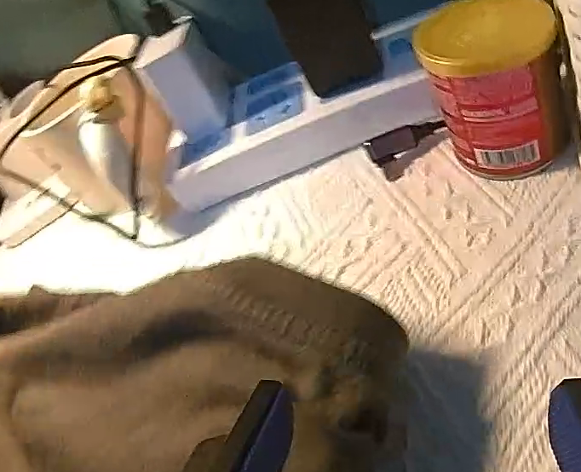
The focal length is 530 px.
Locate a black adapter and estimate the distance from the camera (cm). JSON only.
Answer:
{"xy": [325, 18], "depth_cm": 22.1}

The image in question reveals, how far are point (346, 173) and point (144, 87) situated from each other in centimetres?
11.5

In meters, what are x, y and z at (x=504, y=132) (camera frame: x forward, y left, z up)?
(0.187, -0.081, 0.041)

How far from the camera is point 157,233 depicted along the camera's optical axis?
0.969ft

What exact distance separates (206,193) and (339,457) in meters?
0.178

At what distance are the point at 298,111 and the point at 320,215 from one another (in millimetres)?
55

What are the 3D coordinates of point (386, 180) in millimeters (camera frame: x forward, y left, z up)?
(238, -44, 26)

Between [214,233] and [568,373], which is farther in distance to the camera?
[214,233]

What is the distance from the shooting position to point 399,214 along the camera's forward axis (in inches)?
8.71

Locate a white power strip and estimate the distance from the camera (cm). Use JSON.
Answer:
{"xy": [290, 120], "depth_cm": 25.7}

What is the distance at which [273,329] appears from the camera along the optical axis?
0.164 m

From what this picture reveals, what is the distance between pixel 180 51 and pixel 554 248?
7.70 inches

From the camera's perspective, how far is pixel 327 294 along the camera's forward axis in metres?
0.164

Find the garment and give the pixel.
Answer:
(152, 377)

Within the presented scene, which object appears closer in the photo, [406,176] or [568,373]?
[568,373]

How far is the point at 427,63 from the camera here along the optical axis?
185 mm

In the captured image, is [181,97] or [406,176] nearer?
[406,176]

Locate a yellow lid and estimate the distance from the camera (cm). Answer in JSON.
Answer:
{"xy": [486, 29], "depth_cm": 17.8}

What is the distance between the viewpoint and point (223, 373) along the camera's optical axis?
0.167 metres

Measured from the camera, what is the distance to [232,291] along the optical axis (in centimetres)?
17.8

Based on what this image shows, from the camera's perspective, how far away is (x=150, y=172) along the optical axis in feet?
0.901
